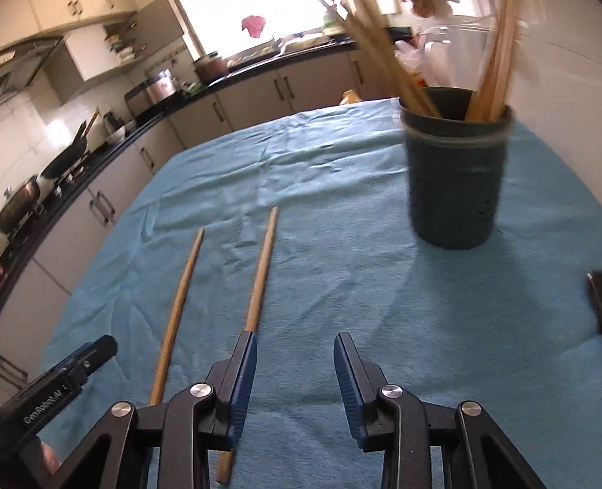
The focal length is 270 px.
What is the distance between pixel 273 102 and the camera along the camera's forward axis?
1.303 meters

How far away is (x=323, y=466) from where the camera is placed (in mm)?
103

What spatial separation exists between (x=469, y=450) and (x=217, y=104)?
63.29 inches

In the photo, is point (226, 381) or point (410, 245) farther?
point (410, 245)

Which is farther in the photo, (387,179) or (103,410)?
(387,179)

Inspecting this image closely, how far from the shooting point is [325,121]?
42.4cm

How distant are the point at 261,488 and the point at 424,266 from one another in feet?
0.573

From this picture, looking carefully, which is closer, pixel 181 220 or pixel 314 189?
pixel 314 189

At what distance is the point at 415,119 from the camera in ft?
0.433

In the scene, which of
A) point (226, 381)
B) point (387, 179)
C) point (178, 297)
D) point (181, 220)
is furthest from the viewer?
point (181, 220)

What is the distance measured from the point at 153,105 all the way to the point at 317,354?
169.3 centimetres

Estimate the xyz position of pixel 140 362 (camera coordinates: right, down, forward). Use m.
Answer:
(-0.135, 0.097, 0.182)

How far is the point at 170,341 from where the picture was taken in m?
0.188

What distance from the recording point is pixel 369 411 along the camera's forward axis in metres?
0.068

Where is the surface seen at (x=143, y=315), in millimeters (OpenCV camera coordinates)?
(-150, 65, 220)

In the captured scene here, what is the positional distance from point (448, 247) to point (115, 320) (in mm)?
317

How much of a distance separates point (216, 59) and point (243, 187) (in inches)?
65.43

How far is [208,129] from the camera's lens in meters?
1.434

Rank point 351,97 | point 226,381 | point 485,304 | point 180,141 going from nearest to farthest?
point 226,381
point 485,304
point 351,97
point 180,141

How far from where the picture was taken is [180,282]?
0.756ft

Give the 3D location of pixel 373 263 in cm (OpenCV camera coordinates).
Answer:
(5.2, 1.3, 19.1)

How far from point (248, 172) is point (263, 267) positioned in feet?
0.617

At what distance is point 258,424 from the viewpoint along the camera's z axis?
5.09 inches
